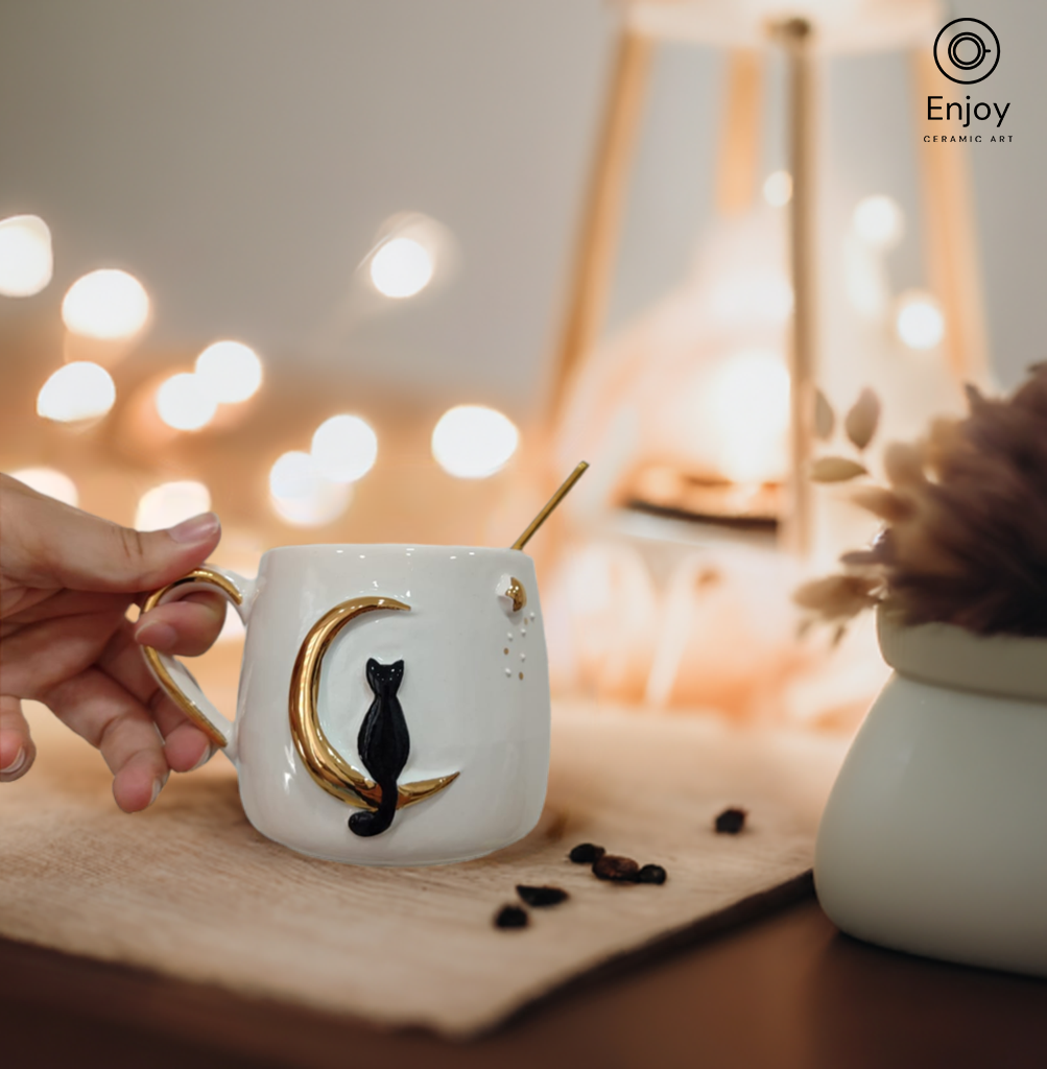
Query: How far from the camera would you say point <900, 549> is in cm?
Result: 38.0 cm
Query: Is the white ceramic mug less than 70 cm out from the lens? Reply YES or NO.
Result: YES
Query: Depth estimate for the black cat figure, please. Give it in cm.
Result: 41.3 cm
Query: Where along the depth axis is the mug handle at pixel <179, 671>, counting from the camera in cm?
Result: 46.2 cm
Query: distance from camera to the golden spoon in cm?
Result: 45.9 cm
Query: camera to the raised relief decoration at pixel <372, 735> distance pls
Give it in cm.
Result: 41.4 cm
